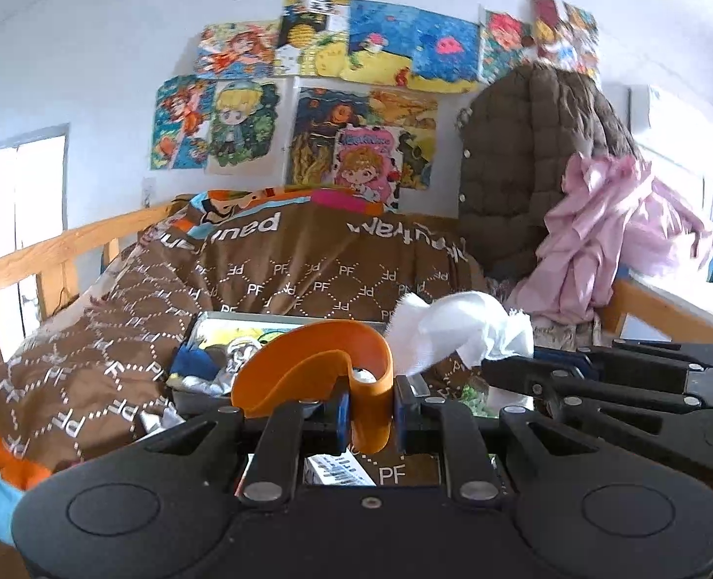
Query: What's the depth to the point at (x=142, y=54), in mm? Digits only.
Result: 1074
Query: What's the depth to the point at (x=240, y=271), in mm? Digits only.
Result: 773
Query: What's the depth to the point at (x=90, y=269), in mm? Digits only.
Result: 1281
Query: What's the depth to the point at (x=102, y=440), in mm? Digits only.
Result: 307
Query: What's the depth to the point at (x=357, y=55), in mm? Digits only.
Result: 1158
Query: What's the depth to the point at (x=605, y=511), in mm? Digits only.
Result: 44
